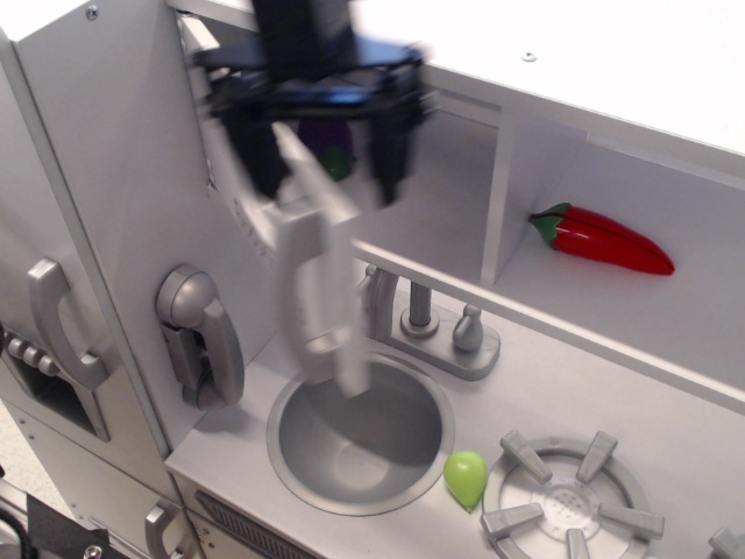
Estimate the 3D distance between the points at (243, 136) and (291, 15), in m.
0.062
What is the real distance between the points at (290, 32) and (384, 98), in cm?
4.5
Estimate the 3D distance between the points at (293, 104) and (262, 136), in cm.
2.5
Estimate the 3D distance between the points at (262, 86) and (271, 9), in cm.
5.0
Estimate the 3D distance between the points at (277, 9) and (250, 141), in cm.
6.2
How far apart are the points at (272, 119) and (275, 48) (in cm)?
3.9
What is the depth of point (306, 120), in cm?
30.6
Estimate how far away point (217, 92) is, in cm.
31.2
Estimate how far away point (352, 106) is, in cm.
29.5
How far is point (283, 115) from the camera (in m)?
0.308
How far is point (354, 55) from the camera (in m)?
0.285
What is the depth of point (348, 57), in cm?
28.4
